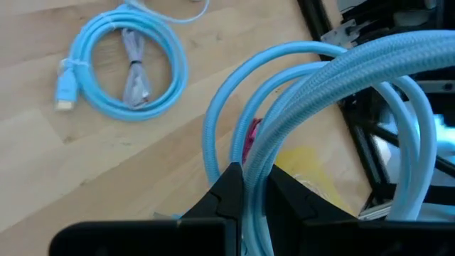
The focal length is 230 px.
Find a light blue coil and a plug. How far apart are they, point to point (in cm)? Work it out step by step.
Light blue coil: at (411, 52), depth: about 6.5 cm
Plug: at (67, 86), depth: about 24.3 cm
Difference across the image: about 22.7 cm
Depth difference = 24.3 - 6.5 = 17.8 cm
Straight-line distance = sqrt(difference across the image^2 + depth difference^2) = sqrt(22.7^2 + 17.8^2) = 28.8 cm
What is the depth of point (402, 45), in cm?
7.0
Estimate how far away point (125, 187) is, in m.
0.280
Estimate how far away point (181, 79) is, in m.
0.313
